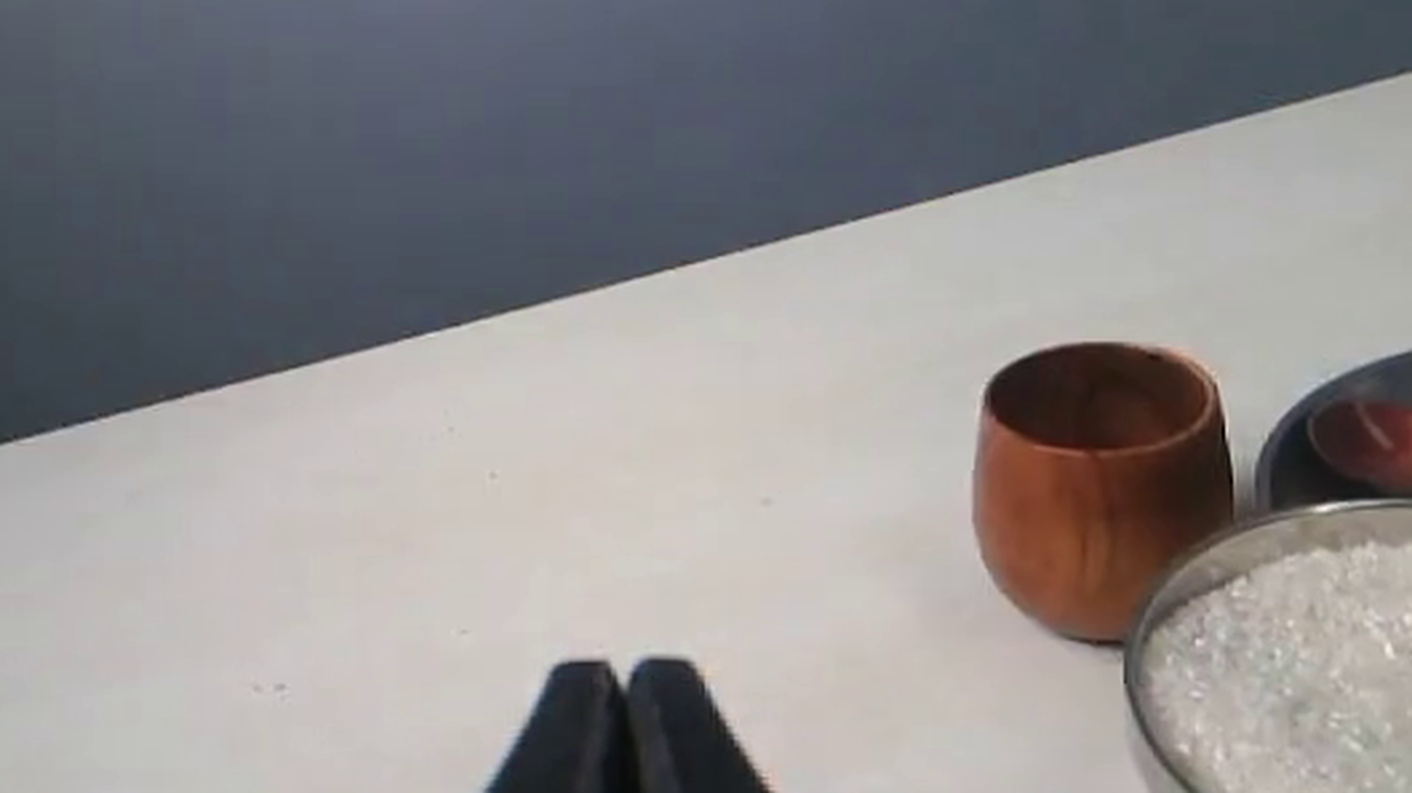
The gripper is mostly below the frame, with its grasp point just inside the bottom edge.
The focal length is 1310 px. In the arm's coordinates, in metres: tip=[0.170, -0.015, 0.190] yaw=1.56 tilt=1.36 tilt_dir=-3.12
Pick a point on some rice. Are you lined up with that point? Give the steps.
Rice: pixel (1333, 708)
Going straight down, the gripper lands: below the image
Error right in the image ≈ 0.145 m
Error up in the image ≈ 0.140 m
Image right, in the arm's axes = (cos(yaw), sin(yaw)) = (cos(1.56), sin(1.56)) = (0.011, 1.000)
Image up, in the arm's axes = (-sin(yaw), cos(yaw)) = (-1.000, 0.011)
Move = error right · image right + error up · image up = 0.145 · (0.011, 1.000) + 0.140 · (-1.000, 0.011) = (-0.138, 0.147) m
New position = tip + move = (0.170, -0.015) + (-0.138, 0.147) = (0.032, 0.132) m
Distance to move = √((-0.138)² + 0.147²) = 0.202 m
Lined up (within 0.02 m)? 0.202 ≥ 0.02, so no
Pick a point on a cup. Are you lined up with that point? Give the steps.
Cup: pixel (1098, 481)
Going straight down, the gripper lands: below the image
Error right in the image ≈ 0.116 m
Error up in the image ≈ 0.219 m
Image right, in the arm's axes = (cos(yaw), sin(yaw)) = (cos(1.56), sin(1.56)) = (0.011, 1.000)
Image up, in the arm's axes = (-sin(yaw), cos(yaw)) = (-1.000, 0.011)
Move = error right · image right + error up · image up = 0.116 · (0.011, 1.000) + 0.219 · (-1.000, 0.011) = (-0.218, 0.118) m
New position = tip + move = (0.170, -0.015) + (-0.218, 0.118) = (-0.048, 0.103) m
Distance to move = √((-0.218)² + 0.118²) = 0.248 m
Lined up (within 0.02 m)? 0.248 ≥ 0.02, so no
